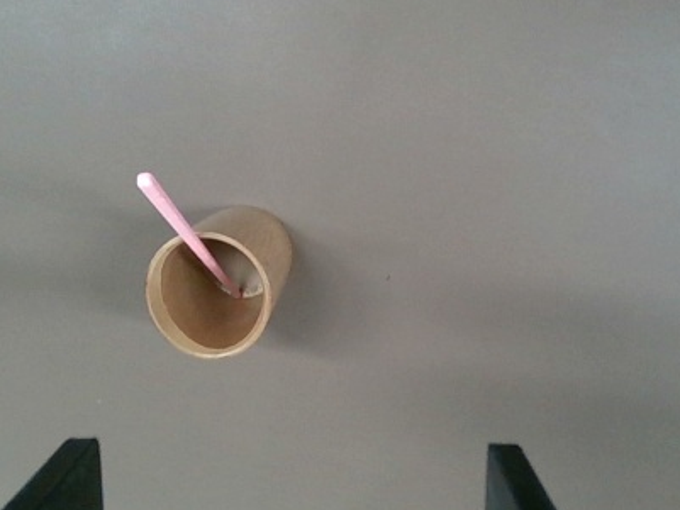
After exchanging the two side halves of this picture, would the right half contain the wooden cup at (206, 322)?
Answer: yes
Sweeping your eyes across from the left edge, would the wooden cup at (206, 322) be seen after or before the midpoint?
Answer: before
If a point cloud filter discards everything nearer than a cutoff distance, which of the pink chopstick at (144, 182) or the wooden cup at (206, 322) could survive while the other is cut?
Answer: the wooden cup
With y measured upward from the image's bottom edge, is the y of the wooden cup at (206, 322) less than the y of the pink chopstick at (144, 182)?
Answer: yes
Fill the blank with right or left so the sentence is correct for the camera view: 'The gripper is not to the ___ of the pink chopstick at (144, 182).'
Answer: left
